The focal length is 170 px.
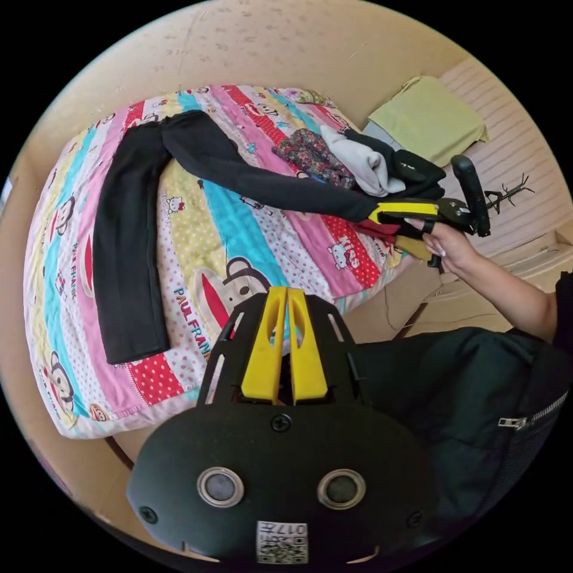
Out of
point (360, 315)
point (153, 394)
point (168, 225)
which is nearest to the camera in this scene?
point (153, 394)

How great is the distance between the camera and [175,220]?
379mm

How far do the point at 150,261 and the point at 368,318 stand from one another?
1520 millimetres

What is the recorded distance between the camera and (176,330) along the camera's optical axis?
327 millimetres

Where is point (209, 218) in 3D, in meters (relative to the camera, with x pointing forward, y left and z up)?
(0.418, 0.225, 0.202)

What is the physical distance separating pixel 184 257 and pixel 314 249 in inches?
14.70

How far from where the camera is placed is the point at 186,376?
30.9 cm

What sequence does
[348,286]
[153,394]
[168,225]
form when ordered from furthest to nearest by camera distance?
[348,286] > [168,225] > [153,394]

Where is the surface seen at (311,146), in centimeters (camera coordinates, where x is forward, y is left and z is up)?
(52.1, -8.8, 57.4)

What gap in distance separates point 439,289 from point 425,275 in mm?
362

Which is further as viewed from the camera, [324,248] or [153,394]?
[324,248]

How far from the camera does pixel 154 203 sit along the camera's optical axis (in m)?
0.35

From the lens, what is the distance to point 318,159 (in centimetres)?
53.9

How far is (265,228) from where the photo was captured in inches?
18.56

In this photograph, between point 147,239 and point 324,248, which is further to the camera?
point 324,248

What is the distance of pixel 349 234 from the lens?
1.875 ft

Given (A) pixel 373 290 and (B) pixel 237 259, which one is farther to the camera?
(A) pixel 373 290

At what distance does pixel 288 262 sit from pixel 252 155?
478 millimetres

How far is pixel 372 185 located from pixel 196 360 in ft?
2.48

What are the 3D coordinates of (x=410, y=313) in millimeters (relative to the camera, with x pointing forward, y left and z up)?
(1624, -1376, -262)

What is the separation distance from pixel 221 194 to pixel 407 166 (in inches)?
25.10

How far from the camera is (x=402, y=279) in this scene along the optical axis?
5.483ft

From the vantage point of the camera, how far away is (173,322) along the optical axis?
32.9 centimetres
